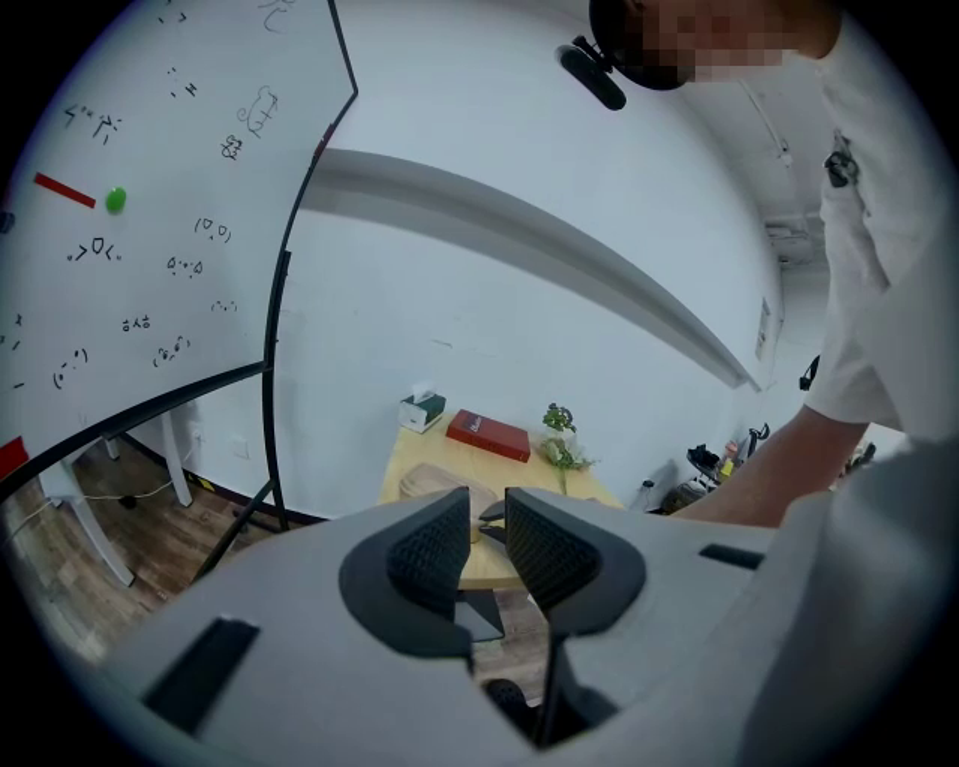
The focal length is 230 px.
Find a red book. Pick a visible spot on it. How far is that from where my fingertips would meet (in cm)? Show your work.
Where the fingertips would meet: pixel (497, 485), depth ≈ 11.0 cm
Red book: pixel (474, 430), depth ≈ 65.5 cm
Ahead = object depth - fingertip depth = 65.5 - 11.0 = 54.5 cm
Right of the fingertips ≈ -3.1 cm
Down from the fingertips ≈ 9.1 cm
Straight-line distance = √(ahead² + right² + down²) = √(54.5² + (-3.1)² + 9.1²) = 55.3 cm
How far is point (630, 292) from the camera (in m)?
0.887
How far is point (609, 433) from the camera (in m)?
1.075
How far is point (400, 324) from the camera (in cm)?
71.8
